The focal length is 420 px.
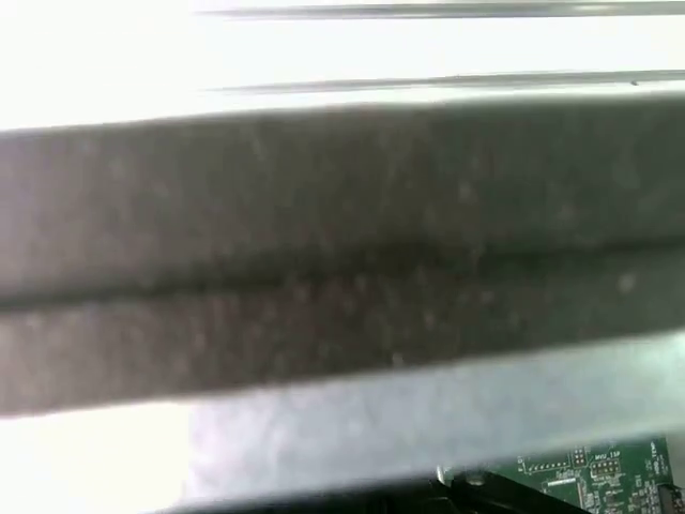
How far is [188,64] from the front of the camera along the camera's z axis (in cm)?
20.0

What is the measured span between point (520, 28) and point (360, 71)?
9.0 cm

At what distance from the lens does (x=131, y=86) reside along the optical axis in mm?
196

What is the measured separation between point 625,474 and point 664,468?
0.018 metres

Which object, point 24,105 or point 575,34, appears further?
point 575,34

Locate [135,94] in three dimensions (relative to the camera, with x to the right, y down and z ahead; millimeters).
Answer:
(-97, -78, 196)

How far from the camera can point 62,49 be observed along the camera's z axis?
7.62 inches

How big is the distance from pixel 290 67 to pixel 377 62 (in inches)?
1.71

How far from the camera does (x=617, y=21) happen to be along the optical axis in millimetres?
227

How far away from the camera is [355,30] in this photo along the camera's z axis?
0.691ft

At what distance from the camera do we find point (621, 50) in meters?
0.227

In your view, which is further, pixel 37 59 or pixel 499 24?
pixel 499 24

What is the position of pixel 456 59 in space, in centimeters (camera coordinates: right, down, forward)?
(5.8, -10.4, 21.6)

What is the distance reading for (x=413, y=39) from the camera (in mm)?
214

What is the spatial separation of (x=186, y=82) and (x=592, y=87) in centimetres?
20.8

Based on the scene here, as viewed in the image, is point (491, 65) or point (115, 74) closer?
point (115, 74)

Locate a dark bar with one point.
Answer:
(343, 245)

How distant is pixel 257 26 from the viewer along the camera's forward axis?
20.5 cm
